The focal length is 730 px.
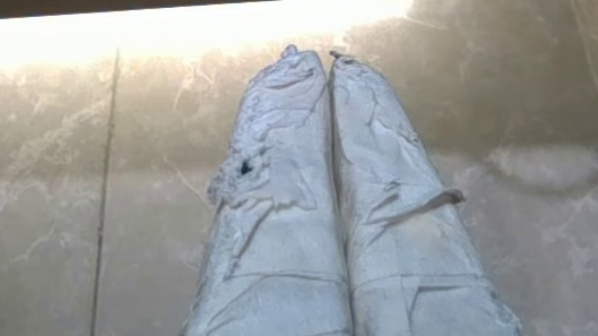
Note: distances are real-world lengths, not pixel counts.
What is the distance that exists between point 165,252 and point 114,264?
5.7 cm

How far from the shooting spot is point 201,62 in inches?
35.52

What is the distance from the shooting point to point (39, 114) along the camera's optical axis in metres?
0.877

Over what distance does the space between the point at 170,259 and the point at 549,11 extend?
55.8 cm

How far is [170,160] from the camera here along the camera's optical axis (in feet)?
2.772

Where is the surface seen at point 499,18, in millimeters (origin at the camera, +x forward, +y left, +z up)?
(918, -250, 189)

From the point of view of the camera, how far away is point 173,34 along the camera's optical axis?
922mm

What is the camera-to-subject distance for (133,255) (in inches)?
31.35

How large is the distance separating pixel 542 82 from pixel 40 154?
1.981 ft

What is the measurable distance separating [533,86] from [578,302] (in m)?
0.258

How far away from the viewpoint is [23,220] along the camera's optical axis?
2.685ft

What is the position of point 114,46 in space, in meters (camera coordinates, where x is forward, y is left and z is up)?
(0.916, 0.237, 0.156)

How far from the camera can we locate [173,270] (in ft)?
2.584

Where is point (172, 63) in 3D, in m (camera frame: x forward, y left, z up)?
(0.903, 0.160, 0.131)

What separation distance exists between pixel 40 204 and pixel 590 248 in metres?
0.606

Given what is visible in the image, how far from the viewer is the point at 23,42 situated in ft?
3.028

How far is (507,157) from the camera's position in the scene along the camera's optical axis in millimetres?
832

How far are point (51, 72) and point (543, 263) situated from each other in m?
0.621
